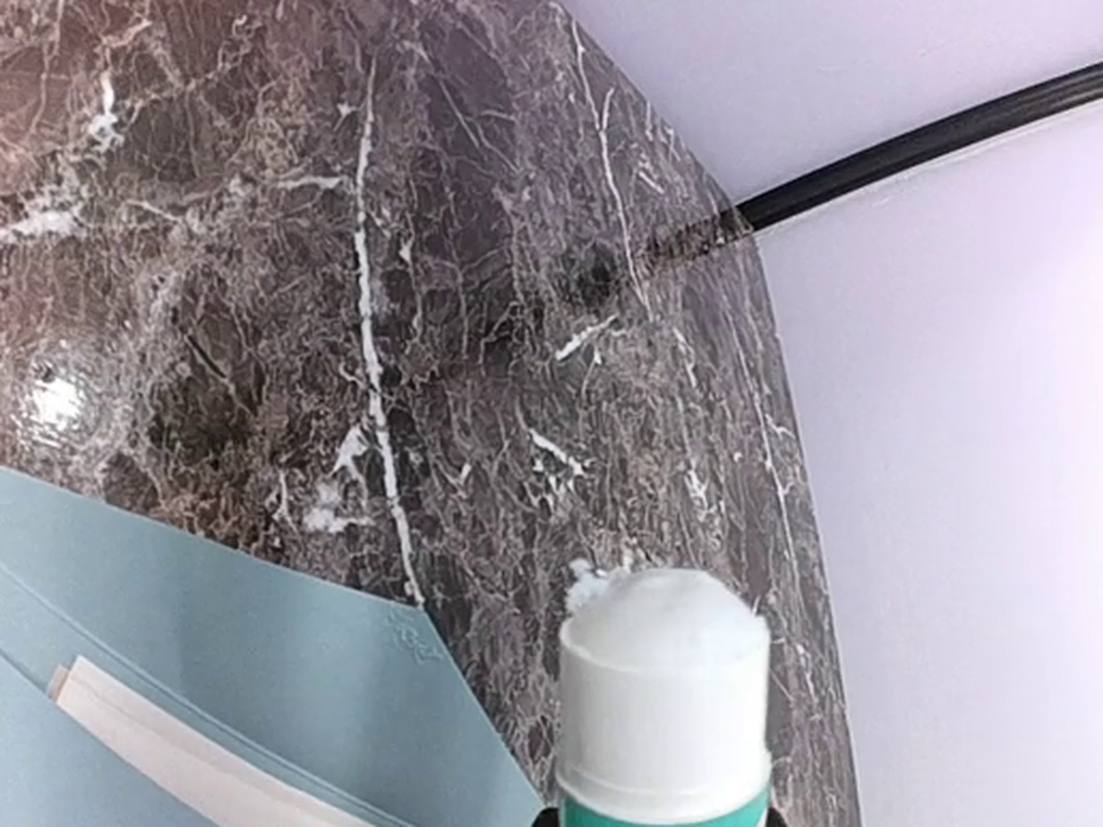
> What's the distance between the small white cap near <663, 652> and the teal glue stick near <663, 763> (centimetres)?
They're about 1.1 cm apart.
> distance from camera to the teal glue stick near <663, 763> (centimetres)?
Around 6.6 cm.
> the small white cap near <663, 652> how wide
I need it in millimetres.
Best guess: 21 mm.
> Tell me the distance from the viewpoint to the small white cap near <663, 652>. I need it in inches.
Estimated at 2.6 in.
